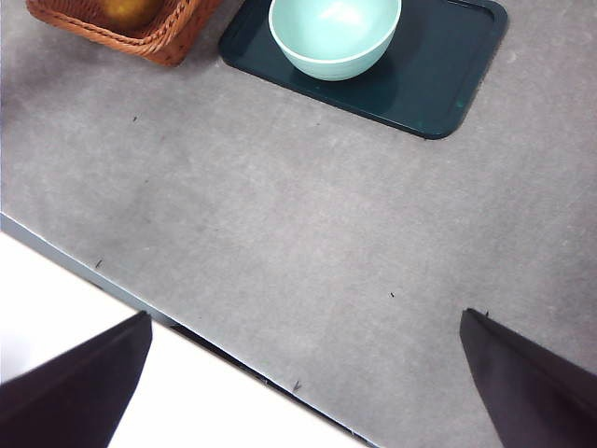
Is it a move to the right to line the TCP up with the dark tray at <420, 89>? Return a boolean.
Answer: True
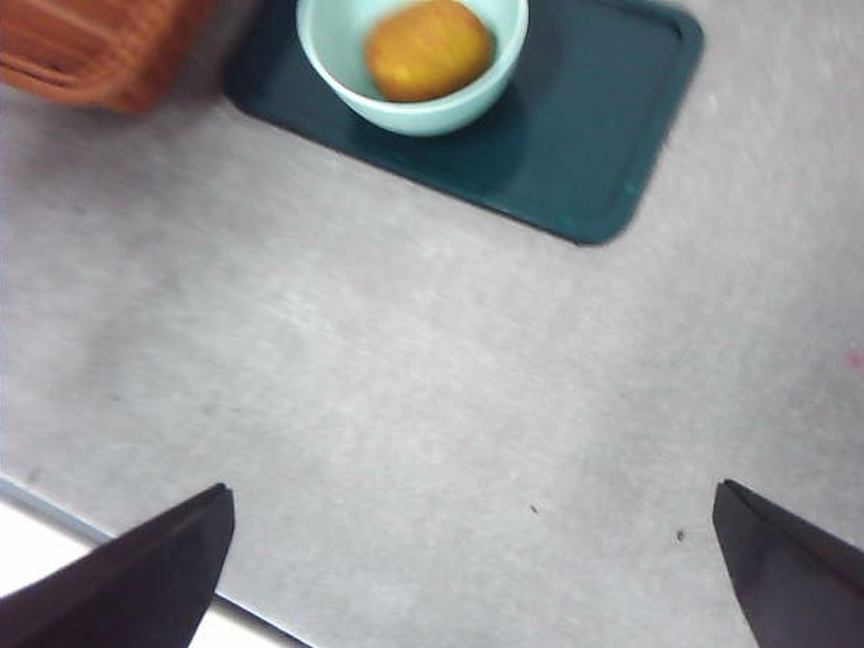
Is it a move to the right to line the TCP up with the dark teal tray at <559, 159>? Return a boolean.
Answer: True
